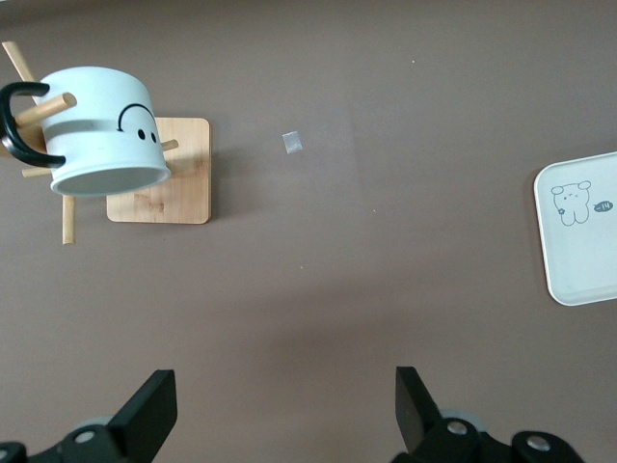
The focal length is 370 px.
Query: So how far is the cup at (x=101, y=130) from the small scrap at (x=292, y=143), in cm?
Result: 31.9 centimeters.
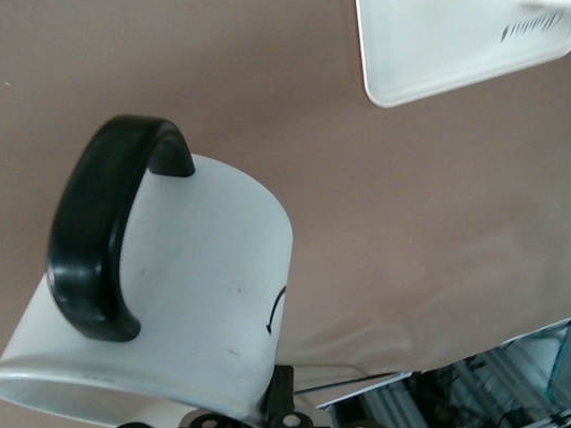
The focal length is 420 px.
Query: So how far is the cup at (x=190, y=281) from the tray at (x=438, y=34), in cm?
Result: 49.1 centimeters.
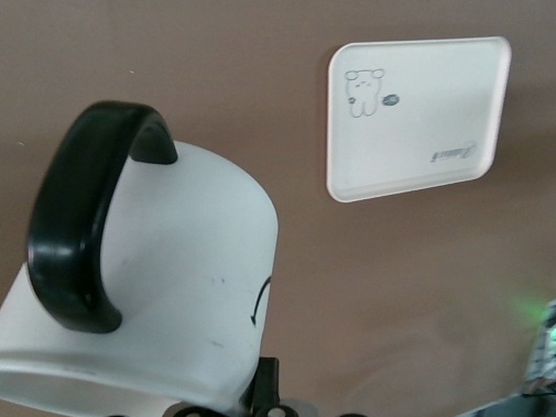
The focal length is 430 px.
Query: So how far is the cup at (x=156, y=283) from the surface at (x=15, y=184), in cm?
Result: 43.9 centimeters.
